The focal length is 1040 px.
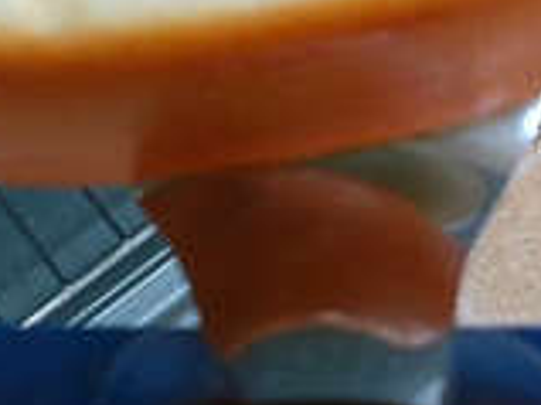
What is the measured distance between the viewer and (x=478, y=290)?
387 millimetres

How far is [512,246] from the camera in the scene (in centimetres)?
39.2

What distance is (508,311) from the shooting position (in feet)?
1.261

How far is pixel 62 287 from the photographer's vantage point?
0.860 feet
